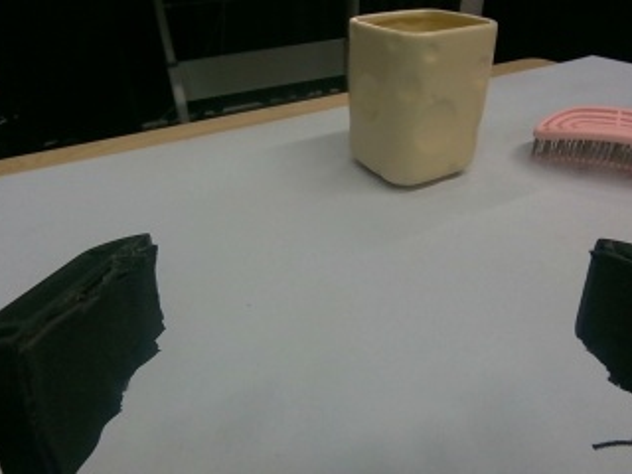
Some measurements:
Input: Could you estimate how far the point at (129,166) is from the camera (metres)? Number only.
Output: 0.379
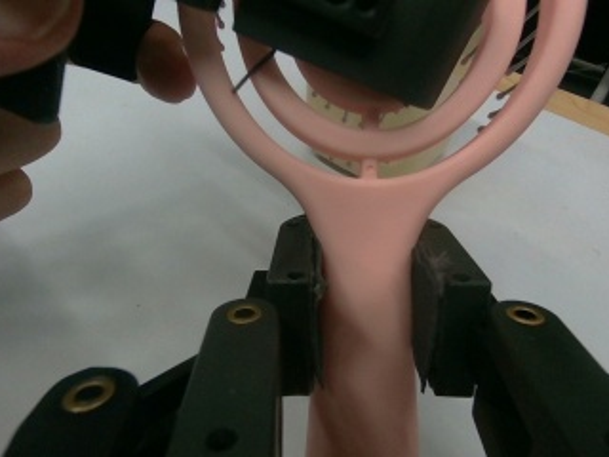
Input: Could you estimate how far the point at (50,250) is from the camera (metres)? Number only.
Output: 0.229
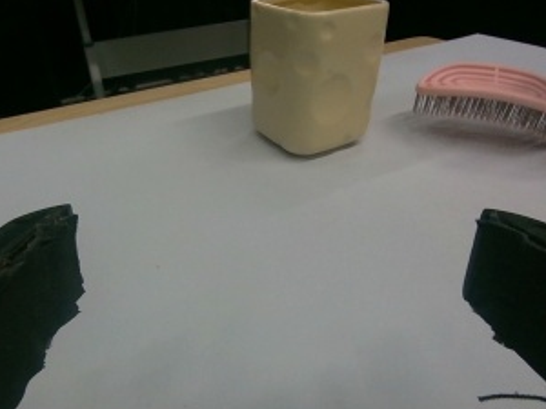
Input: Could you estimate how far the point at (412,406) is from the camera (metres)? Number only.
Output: 0.167
